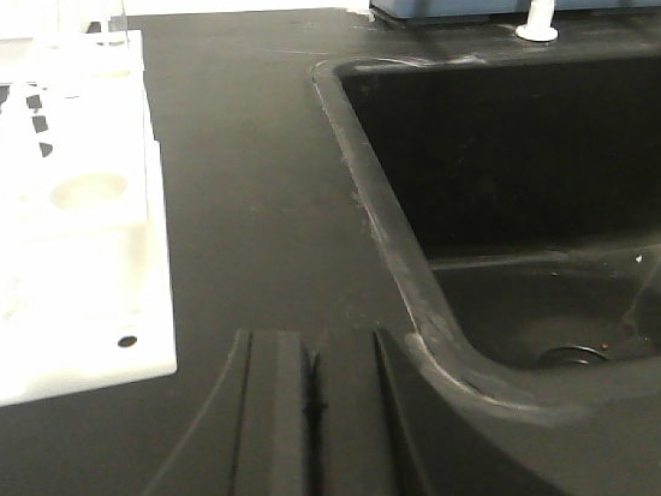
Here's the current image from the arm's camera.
Question: Estimate the distance from the camera to the surface at (19,235). In cm, please.
Answer: around 23.4 cm

Question: Let me know the depth of the surface at (606,165). In cm, please.
Answer: around 74.0 cm

Question: Which object has the greater depth, the surface at (105,332) or the surface at (298,160)?
Answer: the surface at (298,160)

Question: What is the depth value of the surface at (320,466) in cm?
Answer: around 8.3 cm

Question: Depth check: is the surface at (17,344) in front of the surface at (252,276) from the camera's point of view?
Answer: yes

